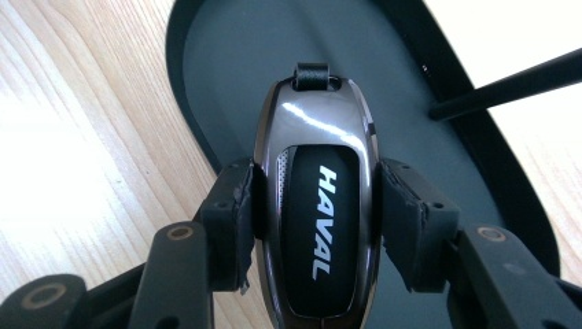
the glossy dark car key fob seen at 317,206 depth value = 0.087 m
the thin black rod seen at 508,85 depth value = 0.133 m
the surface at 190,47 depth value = 0.192 m
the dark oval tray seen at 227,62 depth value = 0.193 m
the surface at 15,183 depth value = 0.183 m
